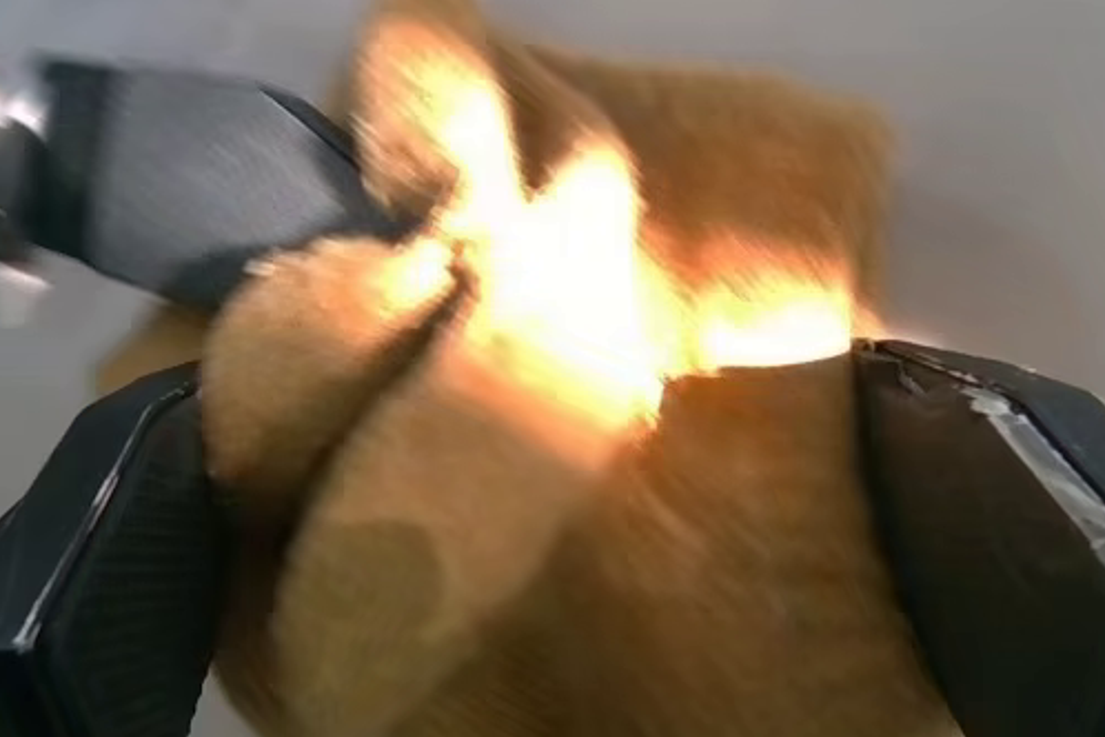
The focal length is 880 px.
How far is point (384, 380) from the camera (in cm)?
7.9
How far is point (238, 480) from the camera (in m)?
0.079
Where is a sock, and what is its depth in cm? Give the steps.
Location: (666, 318)
Edge pixels: (202, 412), (851, 373)
Span in pixels = √((851 − 202)² + (412 − 373)²) = 650 px
Physical span ≈ 6.6 cm
Depth = focal length × physical span ÷ span in pixels = 880 × 6.6 ÷ 650 = 8.9 cm
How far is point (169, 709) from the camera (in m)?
0.070
